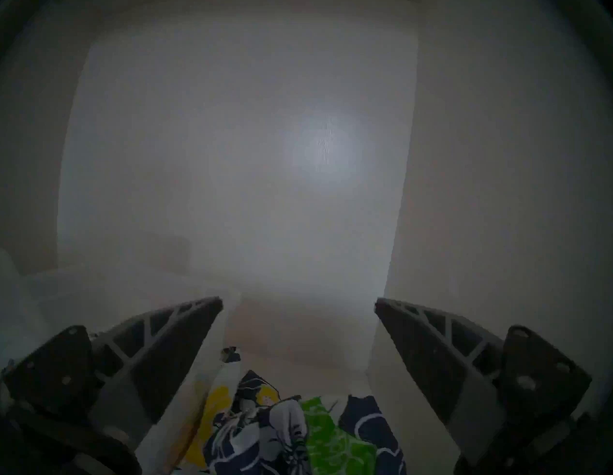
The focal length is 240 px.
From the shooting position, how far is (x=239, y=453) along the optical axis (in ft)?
0.527

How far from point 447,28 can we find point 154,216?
0.732 metres

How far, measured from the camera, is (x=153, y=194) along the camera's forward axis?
539 mm

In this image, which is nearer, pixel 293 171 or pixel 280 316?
pixel 293 171

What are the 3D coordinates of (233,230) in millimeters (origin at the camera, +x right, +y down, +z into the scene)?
(-170, -17, 539)

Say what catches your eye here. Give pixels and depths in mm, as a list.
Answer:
- clothing (290, 433): 198 mm

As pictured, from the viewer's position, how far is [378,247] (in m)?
0.523

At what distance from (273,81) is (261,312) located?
1.751 ft

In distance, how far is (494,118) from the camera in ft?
0.774

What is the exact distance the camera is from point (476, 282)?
249 millimetres

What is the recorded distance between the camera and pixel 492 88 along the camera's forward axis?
0.767 ft

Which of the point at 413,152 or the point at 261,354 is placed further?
the point at 261,354

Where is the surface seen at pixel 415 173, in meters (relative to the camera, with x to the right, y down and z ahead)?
(0.215, -0.126, 0.451)

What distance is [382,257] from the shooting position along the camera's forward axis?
52.5cm

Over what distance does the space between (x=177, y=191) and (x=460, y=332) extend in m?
0.602

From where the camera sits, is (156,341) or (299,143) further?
(299,143)

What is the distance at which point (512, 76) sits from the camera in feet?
0.639

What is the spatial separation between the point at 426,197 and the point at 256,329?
18.72 inches
